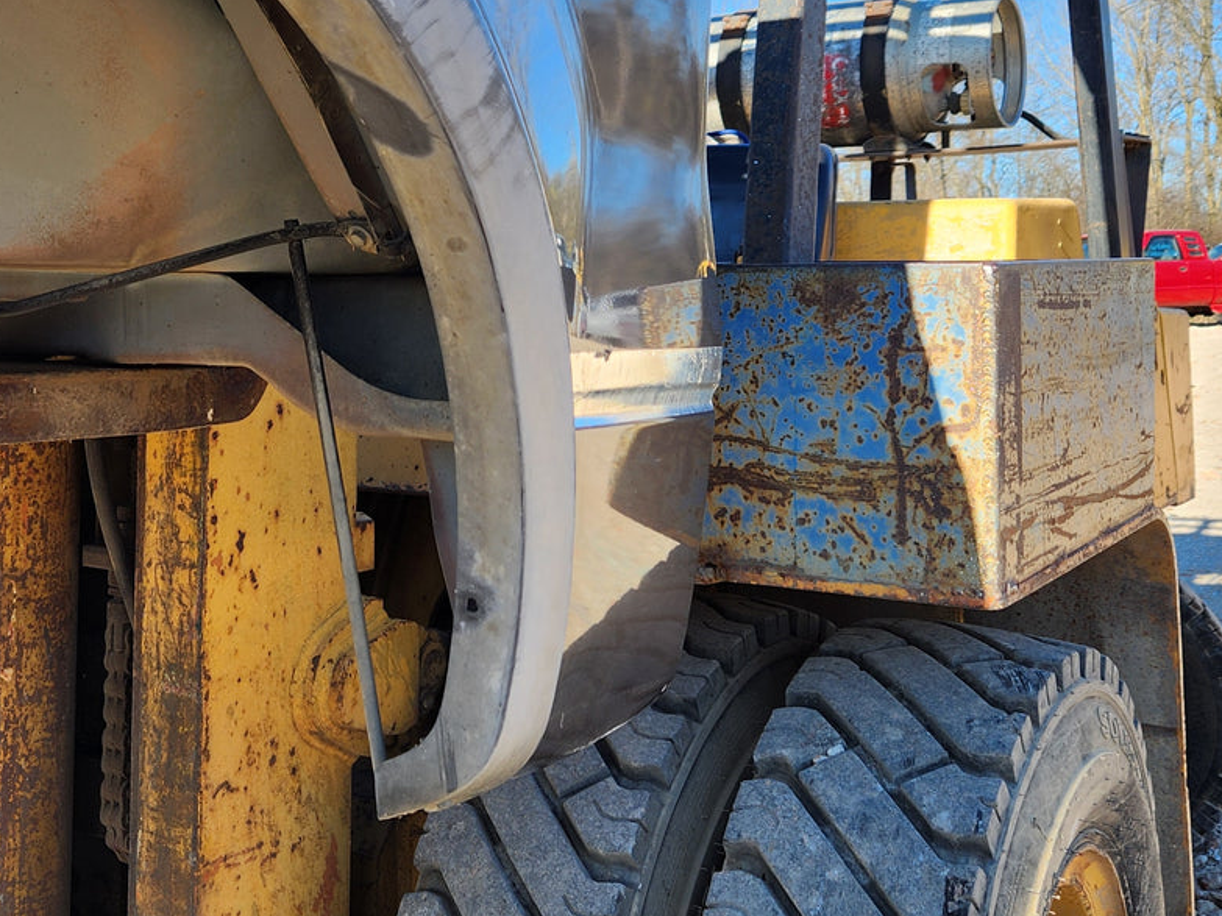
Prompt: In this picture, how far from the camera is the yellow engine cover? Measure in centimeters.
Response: 277

